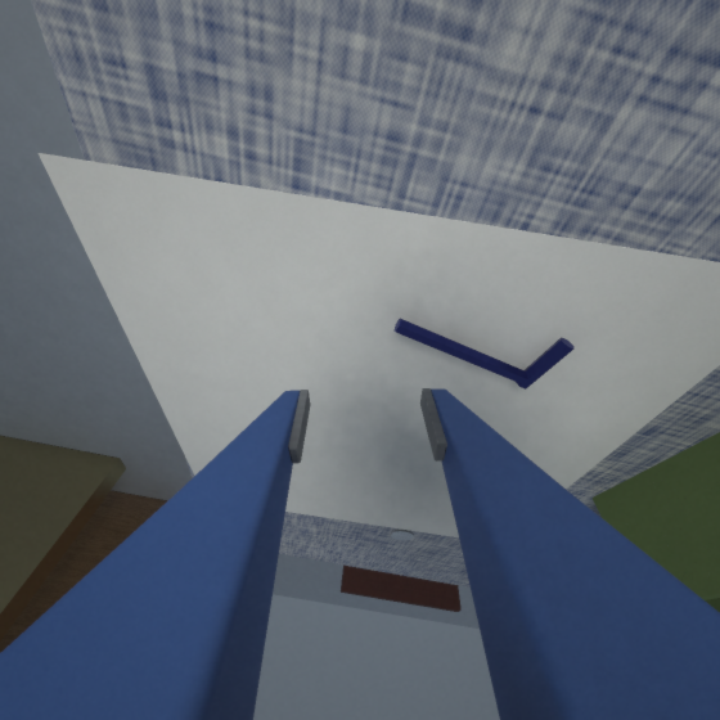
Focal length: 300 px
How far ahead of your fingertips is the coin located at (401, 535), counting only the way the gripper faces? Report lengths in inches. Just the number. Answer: 3.4
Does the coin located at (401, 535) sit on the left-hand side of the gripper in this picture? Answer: No
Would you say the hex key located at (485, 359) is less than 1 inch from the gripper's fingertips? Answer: No
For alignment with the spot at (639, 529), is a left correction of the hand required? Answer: No
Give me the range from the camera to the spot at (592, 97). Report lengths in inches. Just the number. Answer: 3.5
